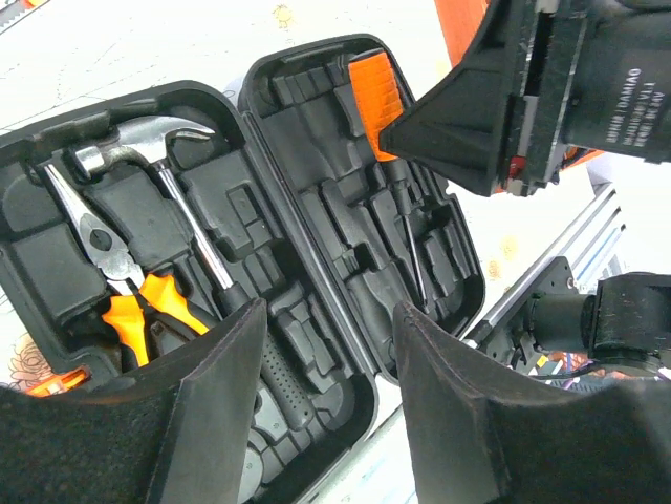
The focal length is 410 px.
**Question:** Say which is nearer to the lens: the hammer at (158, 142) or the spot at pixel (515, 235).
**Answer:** The hammer at (158, 142) is the nearer one.

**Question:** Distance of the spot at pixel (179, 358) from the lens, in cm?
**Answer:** I'd estimate 9.1 cm.

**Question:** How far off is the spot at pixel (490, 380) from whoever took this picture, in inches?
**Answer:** Approximately 3.0 in.

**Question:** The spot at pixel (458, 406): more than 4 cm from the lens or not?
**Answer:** yes

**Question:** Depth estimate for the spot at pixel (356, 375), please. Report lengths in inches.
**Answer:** Estimated at 11.4 in.

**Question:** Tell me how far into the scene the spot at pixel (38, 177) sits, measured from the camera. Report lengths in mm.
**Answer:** About 210 mm from the camera.

